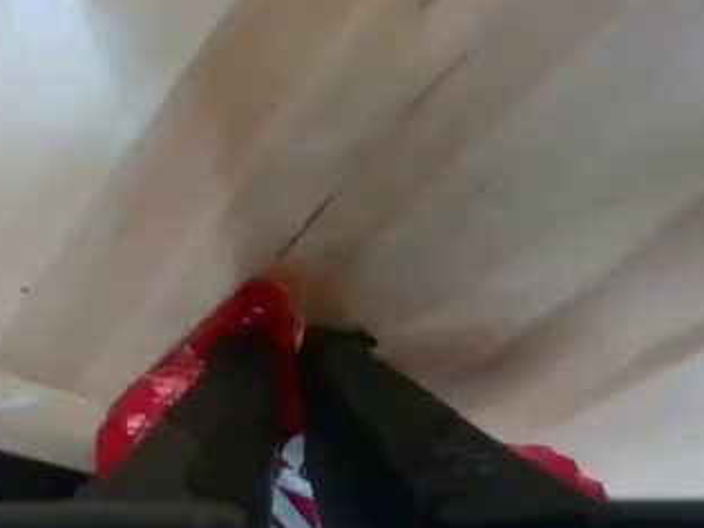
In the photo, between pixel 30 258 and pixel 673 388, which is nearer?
pixel 30 258

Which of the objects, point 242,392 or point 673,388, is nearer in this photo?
point 242,392

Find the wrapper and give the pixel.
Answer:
(251, 314)

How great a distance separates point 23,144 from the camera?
0.071 meters

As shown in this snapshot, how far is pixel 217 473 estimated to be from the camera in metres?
0.062

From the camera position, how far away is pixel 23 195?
77 millimetres

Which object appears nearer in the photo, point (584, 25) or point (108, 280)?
point (584, 25)

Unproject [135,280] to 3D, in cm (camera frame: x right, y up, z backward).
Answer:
(-2.8, -0.2, -9.1)

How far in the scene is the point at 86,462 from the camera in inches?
5.24

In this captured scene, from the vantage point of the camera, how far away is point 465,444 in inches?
2.80

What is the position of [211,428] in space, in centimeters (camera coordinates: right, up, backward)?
(-1.4, -1.6, -7.0)

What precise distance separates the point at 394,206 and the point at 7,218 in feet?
0.148

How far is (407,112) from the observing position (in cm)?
7.3

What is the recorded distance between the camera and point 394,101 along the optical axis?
0.072 metres

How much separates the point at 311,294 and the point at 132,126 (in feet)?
0.115

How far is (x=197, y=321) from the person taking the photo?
9.9cm

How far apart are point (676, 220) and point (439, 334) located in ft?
0.107
